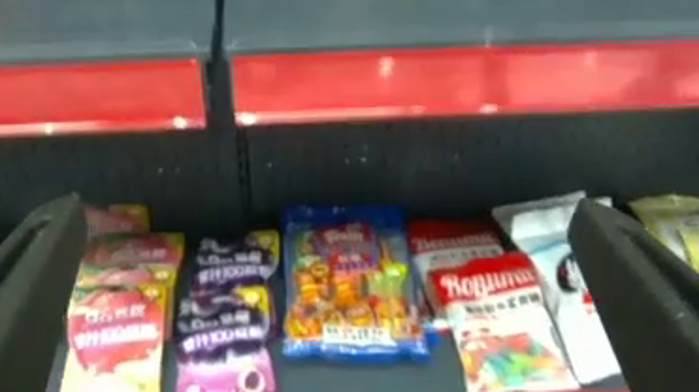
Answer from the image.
**Width of the snack bags seen at column 334, row 283 please.**
0.152 m

